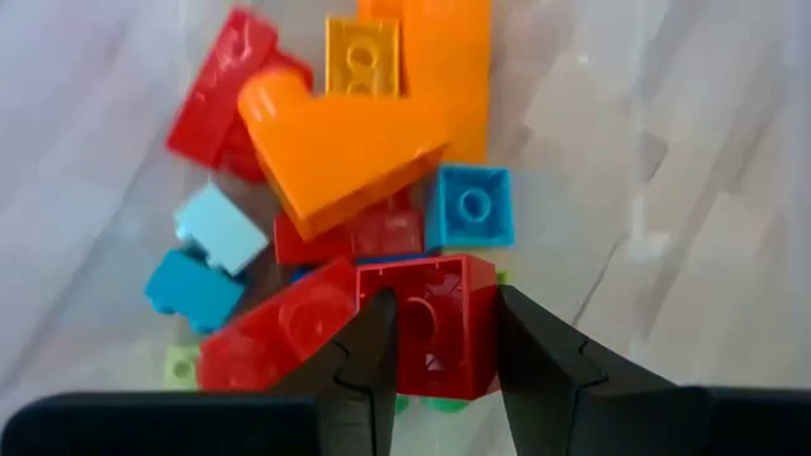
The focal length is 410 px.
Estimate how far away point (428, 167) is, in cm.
16.1
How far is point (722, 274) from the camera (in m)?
0.252
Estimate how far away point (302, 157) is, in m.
0.140
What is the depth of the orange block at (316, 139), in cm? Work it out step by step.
Actual size ≈ 5.3 cm
Opposite edges: (264, 167), (394, 99)
Size in the image = √((394 - 264)² + (167 - 99)²) = 147 px
Distance = focal length · actual size / size in the image = 410 · 5.3 / 147 = 14.8 cm
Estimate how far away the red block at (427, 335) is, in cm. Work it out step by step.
Actual size ≈ 3.1 cm
Opposite edges: (427, 260), (427, 395)
Size in the image = 395 - 260 = 135 px
Distance = focal length · actual size / size in the image = 410 · 3.1 / 135 = 9.4 cm
